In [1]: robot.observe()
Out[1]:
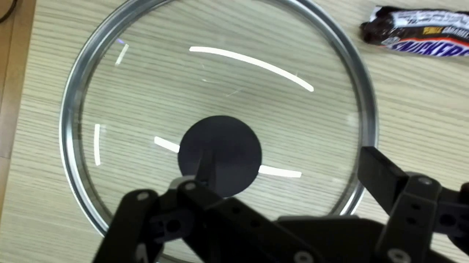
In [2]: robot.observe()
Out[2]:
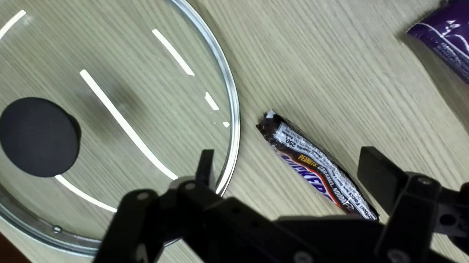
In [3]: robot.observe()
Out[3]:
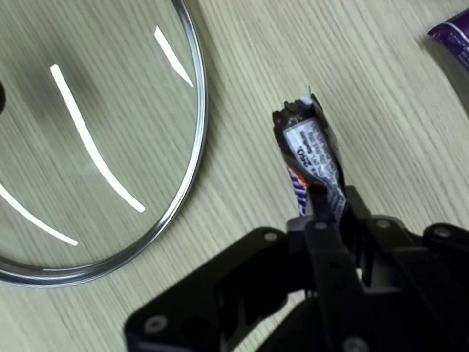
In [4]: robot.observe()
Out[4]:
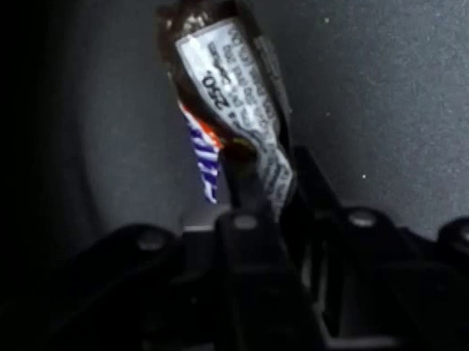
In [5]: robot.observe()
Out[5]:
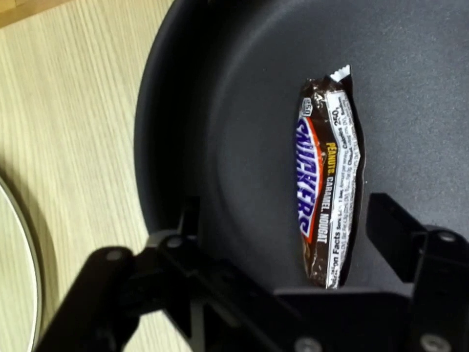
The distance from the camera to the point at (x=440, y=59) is 219 mm.
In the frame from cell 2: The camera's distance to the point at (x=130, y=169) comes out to 259 mm.
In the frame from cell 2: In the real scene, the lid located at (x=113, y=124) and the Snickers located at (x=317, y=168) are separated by 187 mm, point to point.
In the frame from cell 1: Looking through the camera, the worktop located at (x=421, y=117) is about 253 mm away.
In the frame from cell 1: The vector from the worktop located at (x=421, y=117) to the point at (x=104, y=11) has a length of 301 mm.
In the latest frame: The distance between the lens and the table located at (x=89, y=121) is 266 mm.
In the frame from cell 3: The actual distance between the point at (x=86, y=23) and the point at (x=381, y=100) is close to 211 mm.
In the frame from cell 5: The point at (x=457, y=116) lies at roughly 218 mm from the camera.
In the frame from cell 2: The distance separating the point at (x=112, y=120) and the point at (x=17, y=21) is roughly 116 mm.
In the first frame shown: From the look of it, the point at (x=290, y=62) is 241 mm from the camera.
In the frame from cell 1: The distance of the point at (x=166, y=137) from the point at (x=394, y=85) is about 216 mm.
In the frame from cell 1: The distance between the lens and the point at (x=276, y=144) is 253 mm.
